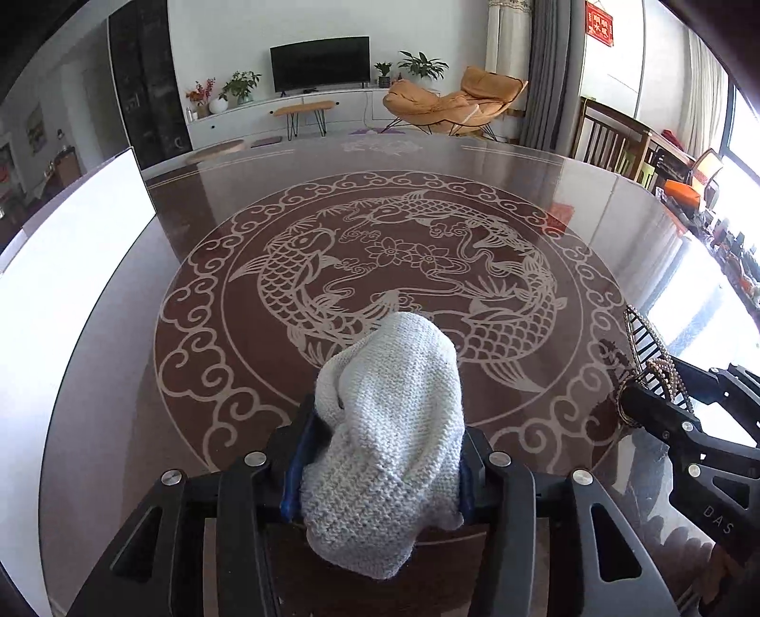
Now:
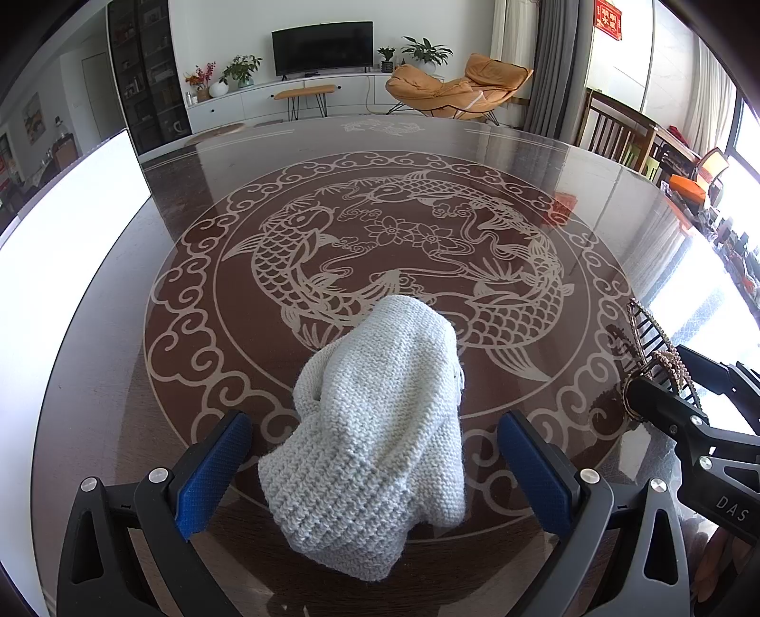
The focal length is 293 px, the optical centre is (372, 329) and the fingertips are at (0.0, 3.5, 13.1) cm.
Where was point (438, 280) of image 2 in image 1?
[436, 298]
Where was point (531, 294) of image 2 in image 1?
[524, 309]
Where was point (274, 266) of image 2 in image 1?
[279, 287]
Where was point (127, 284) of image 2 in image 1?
[135, 302]
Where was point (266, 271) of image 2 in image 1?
[272, 292]
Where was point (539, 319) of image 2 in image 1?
[533, 333]
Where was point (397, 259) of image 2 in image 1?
[396, 279]
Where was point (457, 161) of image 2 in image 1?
[453, 179]
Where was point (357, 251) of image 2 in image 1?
[358, 272]
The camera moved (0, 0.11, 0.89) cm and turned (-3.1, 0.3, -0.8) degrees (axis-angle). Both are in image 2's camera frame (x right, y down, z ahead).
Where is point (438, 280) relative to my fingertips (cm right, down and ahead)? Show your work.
In image 1: (436, 298)
Lens distortion: small
Without the rotation = (436, 298) rotated by (3.1, -0.3, 0.8) degrees = (435, 283)
Disparity in x = 435 - 438 = -3 px, too small to triangulate
Estimated depth ≈ 15.9 cm
Right of the camera = (x - centre x) × depth / focal length = (438 - 372) × 15.9 / 293 = 3.6 cm
Down from the camera = (y - centre y) × depth / focal length = (280 - 329) × 15.9 / 293 = -2.7 cm
Offset = (right, down, depth) - fingertips = (3.6, -2.7, 15.9) - (0.0, 3.5, 13.1) = (3.6, -6.2, 2.8) cm
Is that point where the fingertips would close? no
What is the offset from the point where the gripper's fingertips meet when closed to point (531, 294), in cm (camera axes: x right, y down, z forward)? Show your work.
In image 1: (524, 309)
Lens distortion: too large to triangulate
Estimated depth ≈ 15.4 cm
Right of the camera ≈ 9.4 cm
Down from the camera ≈ -2.1 cm
Offset = (right, down, depth) - fingertips = (9.4, -2.1, 15.4) - (0.0, 3.5, 13.1) = (9.4, -5.6, 2.3) cm
Is that point where the fingertips would close? no
